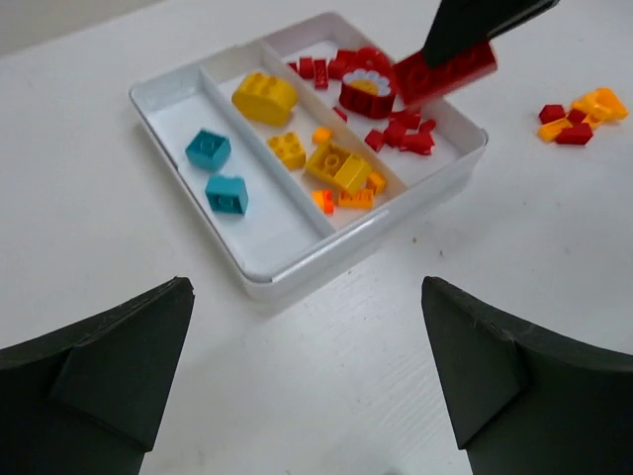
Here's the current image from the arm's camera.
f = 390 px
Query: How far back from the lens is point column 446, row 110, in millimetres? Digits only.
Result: 396
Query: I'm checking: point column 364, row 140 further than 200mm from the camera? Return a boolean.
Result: true
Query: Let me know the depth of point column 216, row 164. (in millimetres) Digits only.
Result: 375
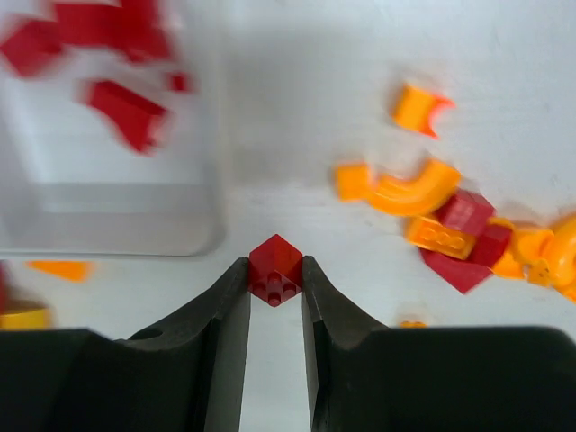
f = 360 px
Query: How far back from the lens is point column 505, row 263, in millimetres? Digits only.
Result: 180
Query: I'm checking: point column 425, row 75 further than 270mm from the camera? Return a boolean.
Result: false
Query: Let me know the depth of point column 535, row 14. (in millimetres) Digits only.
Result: 138
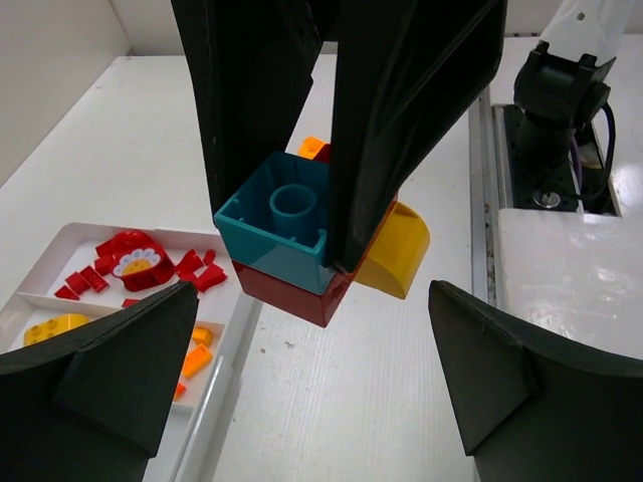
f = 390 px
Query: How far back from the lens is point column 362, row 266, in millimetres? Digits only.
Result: 153
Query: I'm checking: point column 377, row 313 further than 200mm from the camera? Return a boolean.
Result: true
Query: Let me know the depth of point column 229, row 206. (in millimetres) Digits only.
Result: 108
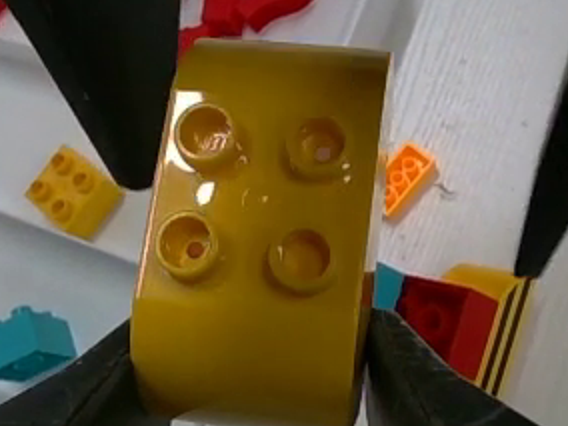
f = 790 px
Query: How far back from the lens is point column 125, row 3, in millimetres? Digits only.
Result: 130
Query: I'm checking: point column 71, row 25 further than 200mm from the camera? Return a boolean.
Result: false
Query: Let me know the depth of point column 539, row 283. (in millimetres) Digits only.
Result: 320
